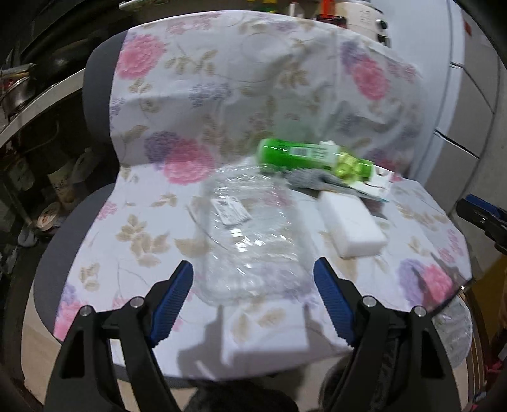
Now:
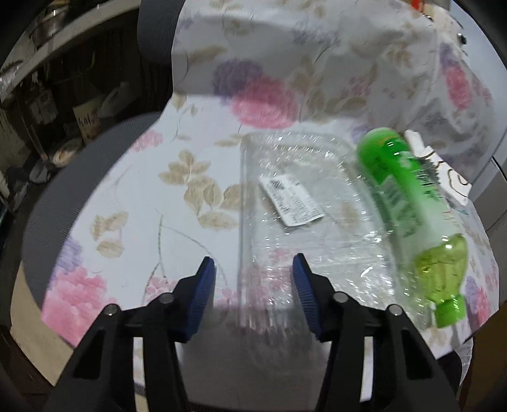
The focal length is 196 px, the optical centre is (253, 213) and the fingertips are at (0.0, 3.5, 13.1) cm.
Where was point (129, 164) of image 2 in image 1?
[96, 231]
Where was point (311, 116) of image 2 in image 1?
[226, 161]
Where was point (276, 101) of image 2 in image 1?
[196, 156]
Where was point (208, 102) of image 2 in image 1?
[146, 170]
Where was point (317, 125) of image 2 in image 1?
[234, 166]
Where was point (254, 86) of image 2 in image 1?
[176, 149]
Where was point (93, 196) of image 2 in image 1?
[78, 255]
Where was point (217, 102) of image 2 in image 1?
[152, 168]
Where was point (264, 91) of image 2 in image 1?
[184, 151]
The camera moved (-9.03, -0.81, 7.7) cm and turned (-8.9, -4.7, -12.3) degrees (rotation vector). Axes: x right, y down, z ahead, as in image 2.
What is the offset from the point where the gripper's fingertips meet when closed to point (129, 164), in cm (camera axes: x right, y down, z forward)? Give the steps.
In image 1: (96, 231)
Lens distortion: too large to triangulate
Estimated depth ≈ 18.2 cm
Right of the camera ≈ -13.9 cm
Down from the camera ≈ -5.5 cm
Offset = (right, down, depth) - fingertips = (-13.9, -5.5, 18.2) - (0.0, 3.5, 13.1) = (-13.9, -9.0, 5.1) cm
Is that point where the fingertips would close? no
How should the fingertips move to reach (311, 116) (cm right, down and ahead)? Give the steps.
In image 1: (226, 161)
Lens distortion: too large to triangulate
Estimated depth ≈ 28.6 cm
Right of the camera ≈ 9.6 cm
Down from the camera ≈ -16.2 cm
Offset = (right, down, depth) - fingertips = (9.6, -16.2, 28.6) - (0.0, 3.5, 13.1) = (9.6, -19.7, 15.5) cm
Is that point where the fingertips would close? no
